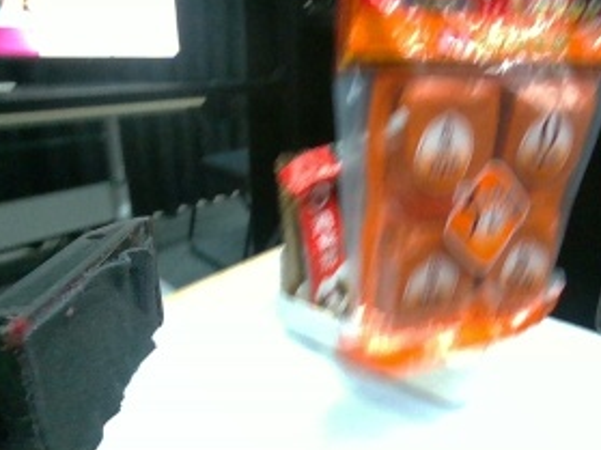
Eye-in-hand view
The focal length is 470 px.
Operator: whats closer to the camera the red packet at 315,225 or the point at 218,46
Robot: red packet at 315,225
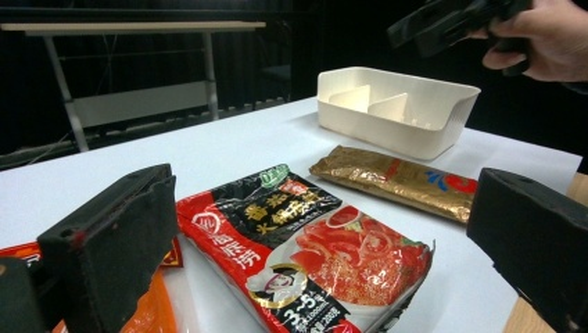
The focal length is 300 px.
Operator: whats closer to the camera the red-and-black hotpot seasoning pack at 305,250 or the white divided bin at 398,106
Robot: red-and-black hotpot seasoning pack
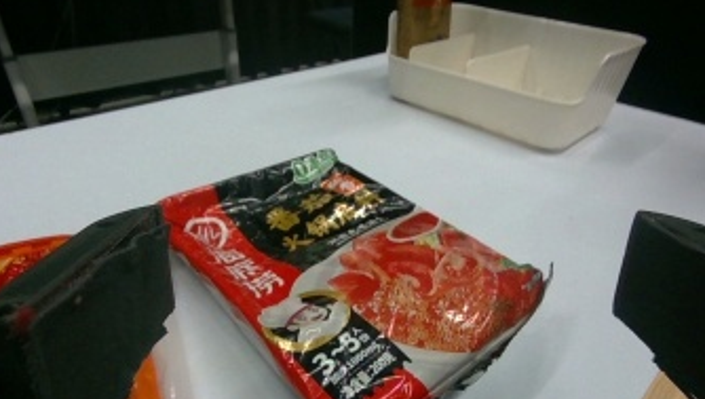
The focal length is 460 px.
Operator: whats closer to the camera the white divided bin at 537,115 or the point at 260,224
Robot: point at 260,224
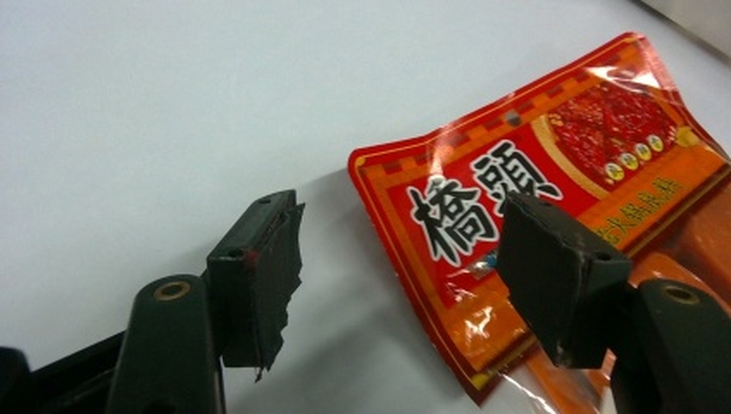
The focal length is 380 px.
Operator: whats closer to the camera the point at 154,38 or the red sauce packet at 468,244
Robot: red sauce packet at 468,244
